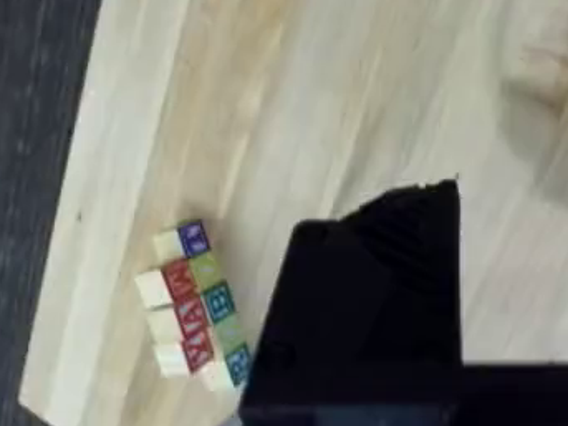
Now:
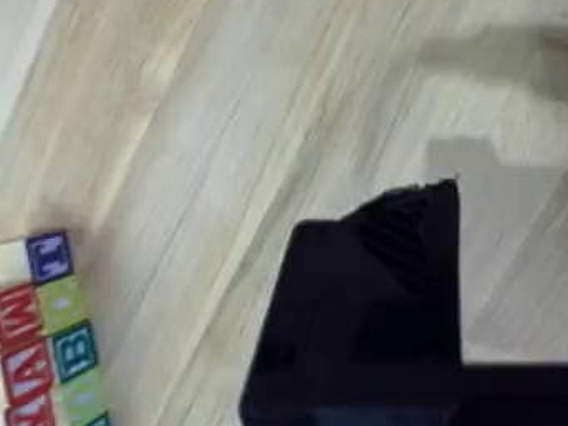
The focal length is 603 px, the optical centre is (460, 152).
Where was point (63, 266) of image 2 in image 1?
[203, 244]
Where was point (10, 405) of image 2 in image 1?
[184, 338]
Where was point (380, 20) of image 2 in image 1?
[398, 53]
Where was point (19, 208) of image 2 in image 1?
[168, 207]
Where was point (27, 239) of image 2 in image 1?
[177, 228]
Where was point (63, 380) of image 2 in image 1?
[214, 321]
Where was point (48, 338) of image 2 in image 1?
[201, 294]
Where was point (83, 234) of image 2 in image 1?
[213, 222]
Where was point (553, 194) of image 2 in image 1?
[535, 168]
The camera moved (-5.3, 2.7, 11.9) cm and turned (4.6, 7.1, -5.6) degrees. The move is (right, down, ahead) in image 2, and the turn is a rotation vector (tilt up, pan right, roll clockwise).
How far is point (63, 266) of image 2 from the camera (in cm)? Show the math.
In image 1: (203, 244)
Lens distortion: small
With the camera's turn undone = (203, 244) rotated by (-4.6, -7.1, 5.6) degrees = (94, 270)
Shift in x = 94 - 63 = 31 px
Pixels from centre = 94 - 460 = -366 px
Depth = (focal length * move right - pixels from centre * move ahead) / shift = (603 * (-5.3) - (-366) * 11.9) / 31 = (-3195.9 - (-4355.4)) / 31 = 1159.5 / 31 = 37.4 cm
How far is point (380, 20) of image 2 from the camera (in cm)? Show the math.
In image 1: (398, 53)
Lens distortion: small
With the camera's turn undone = (398, 53) rotated by (-4.6, -7.1, 5.6) degrees = (330, 91)
Shift in y = 91 - 20 = 71 px
Pixels from centre = 91 - 152 = -61 px
Depth = (focal length * move down - pixels from centre * move ahead) / shift = (603 * 2.7 - (-61) * 11.9) / 71 = (1628.1 - (-725.9)) / 71 = 2354 / 71 = 33.2 cm
